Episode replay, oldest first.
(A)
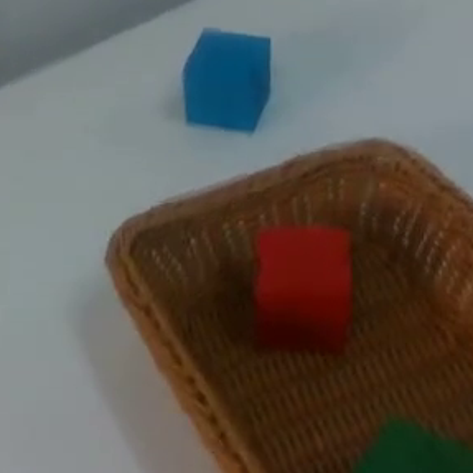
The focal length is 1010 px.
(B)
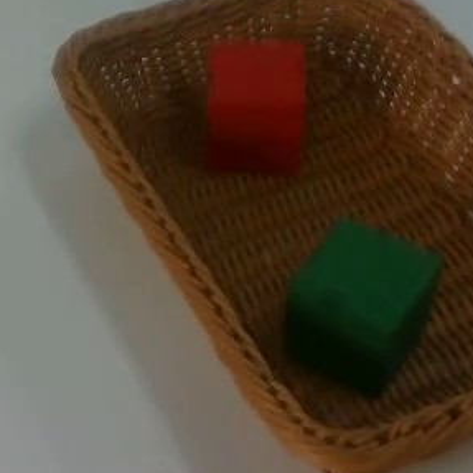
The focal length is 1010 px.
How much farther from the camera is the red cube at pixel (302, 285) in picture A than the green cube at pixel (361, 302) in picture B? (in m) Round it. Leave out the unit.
0.10

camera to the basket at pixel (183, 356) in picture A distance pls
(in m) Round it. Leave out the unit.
0.50

